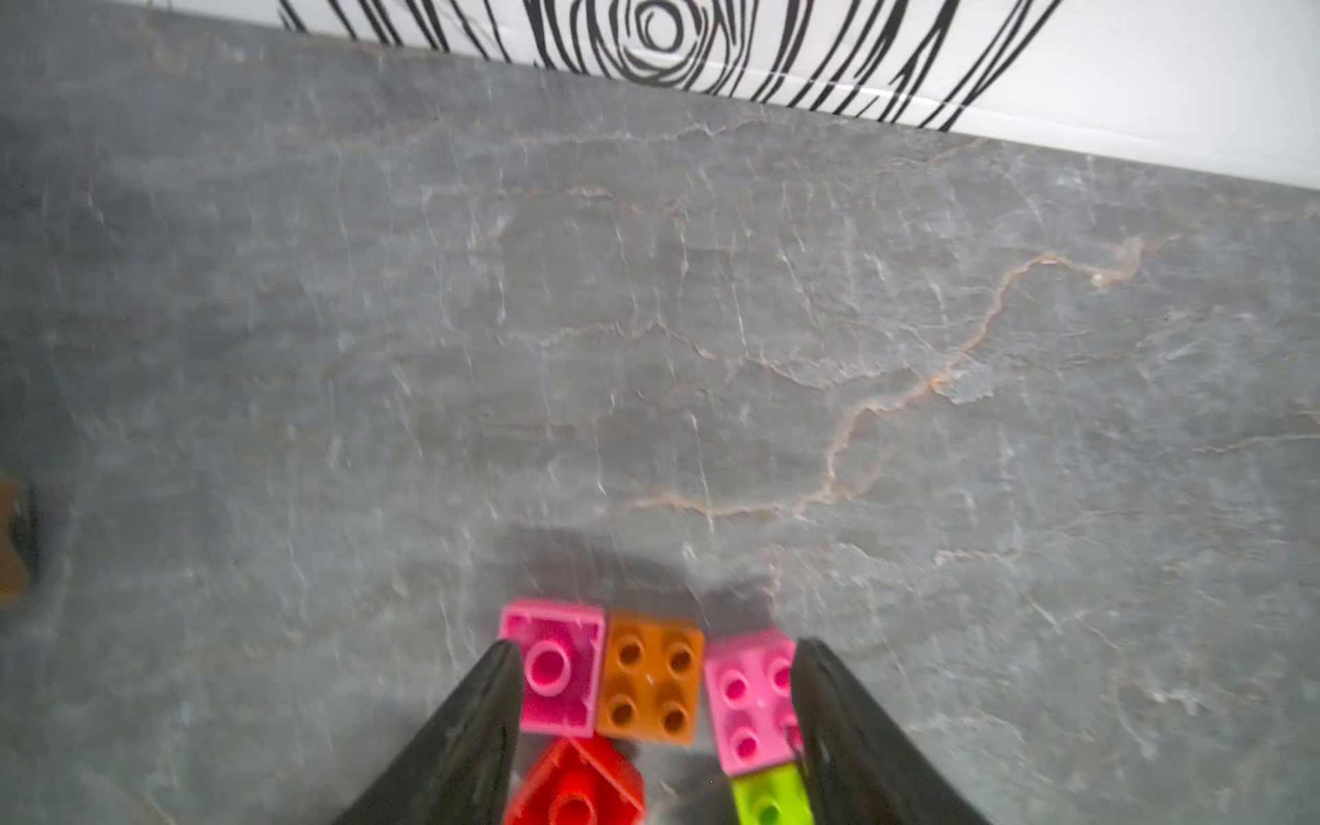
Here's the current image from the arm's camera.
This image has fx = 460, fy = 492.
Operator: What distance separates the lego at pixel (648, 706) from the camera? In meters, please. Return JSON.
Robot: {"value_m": 0.149}
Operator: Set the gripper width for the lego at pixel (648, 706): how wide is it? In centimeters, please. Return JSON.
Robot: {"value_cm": 3.2}
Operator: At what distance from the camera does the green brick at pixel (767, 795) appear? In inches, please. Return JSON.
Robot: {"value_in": 5.8}
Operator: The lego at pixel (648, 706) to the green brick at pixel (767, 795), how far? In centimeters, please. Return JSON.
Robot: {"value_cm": 4.6}
